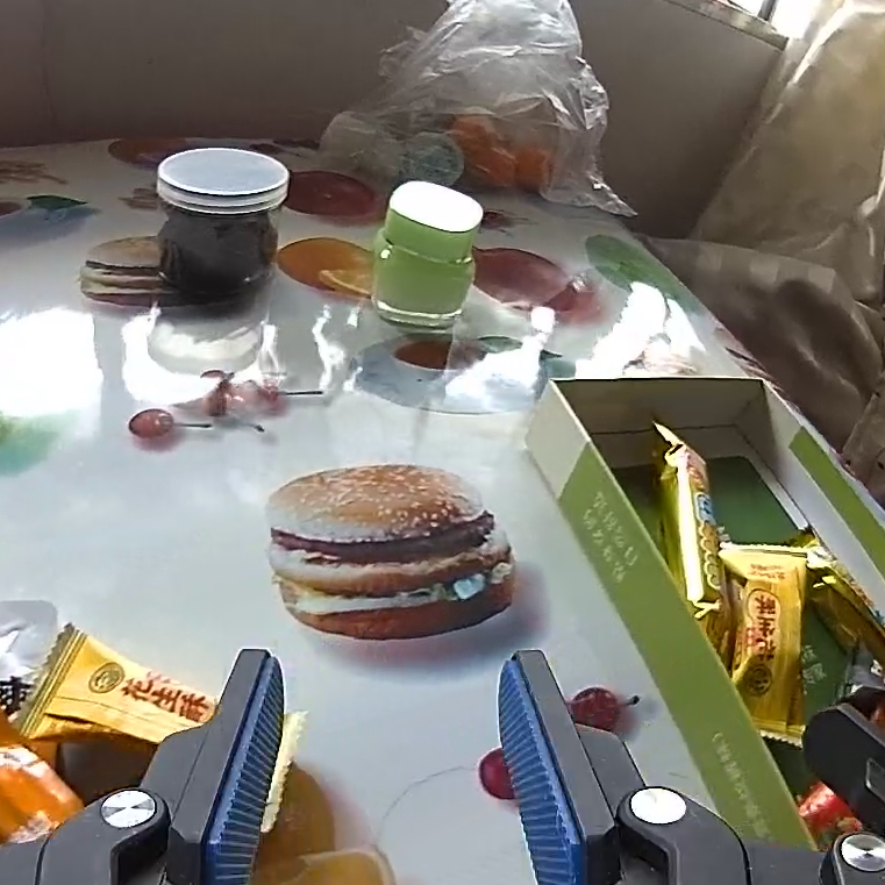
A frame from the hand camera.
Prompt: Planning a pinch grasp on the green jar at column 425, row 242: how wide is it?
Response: roughly 5.1 centimetres

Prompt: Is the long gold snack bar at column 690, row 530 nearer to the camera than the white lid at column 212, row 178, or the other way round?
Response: I'd say the long gold snack bar.

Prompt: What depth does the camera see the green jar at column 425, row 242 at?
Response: The green jar at column 425, row 242 sits about 34.3 centimetres away.

